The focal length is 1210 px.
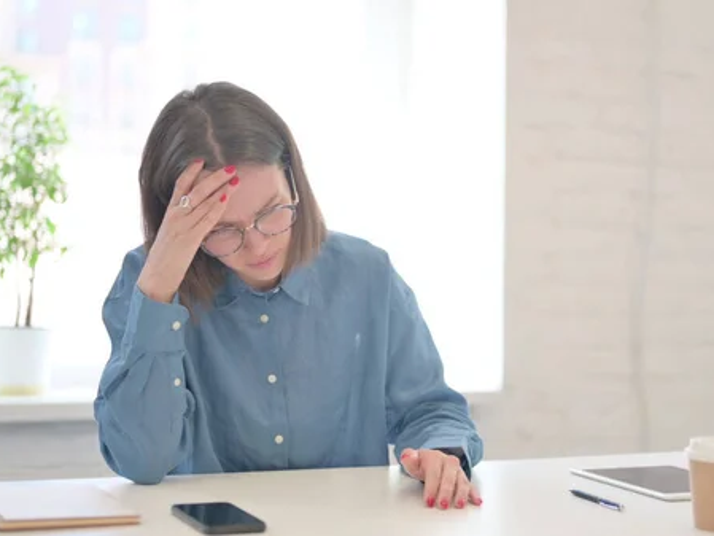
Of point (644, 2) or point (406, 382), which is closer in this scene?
point (406, 382)

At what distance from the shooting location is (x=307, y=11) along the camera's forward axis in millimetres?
2993

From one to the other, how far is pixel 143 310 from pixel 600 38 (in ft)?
5.60

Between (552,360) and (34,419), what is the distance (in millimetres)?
1220

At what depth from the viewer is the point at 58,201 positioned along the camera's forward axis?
2583 millimetres

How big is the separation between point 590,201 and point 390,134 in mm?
526

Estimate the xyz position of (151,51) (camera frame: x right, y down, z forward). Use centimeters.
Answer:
(-48, -51, 287)

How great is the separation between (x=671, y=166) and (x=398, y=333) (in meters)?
1.37

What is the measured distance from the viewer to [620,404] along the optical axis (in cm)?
301

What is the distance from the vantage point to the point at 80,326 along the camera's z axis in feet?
9.20

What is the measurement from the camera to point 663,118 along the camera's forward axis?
3.04 meters

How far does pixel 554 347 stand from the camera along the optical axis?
2.94 meters

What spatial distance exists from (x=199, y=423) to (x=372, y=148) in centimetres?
134

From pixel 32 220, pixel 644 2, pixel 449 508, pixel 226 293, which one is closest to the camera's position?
pixel 449 508

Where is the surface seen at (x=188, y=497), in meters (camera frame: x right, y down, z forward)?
(-0.21, 0.29, 1.55)

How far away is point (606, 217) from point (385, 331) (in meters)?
1.22

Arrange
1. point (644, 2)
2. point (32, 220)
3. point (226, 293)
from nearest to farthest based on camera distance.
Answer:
1. point (226, 293)
2. point (32, 220)
3. point (644, 2)

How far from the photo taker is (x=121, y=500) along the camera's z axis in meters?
1.51

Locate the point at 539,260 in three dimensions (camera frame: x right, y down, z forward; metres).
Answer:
(0.44, -0.02, 2.91)

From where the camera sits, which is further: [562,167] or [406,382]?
[562,167]

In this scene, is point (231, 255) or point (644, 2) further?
point (644, 2)

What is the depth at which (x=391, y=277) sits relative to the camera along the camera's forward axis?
1.96m

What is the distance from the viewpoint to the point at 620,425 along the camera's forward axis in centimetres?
301
